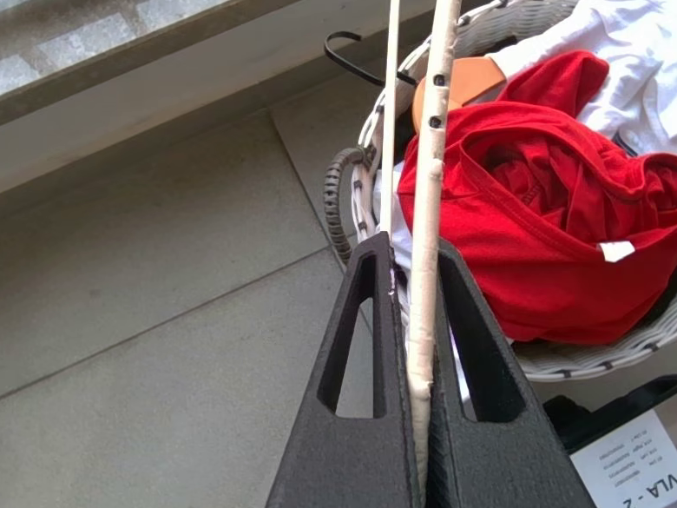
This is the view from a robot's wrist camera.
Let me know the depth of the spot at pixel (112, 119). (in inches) approximately 30.0 inches
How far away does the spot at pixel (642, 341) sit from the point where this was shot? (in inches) approximately 20.0 inches
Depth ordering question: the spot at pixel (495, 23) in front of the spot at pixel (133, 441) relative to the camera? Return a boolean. true
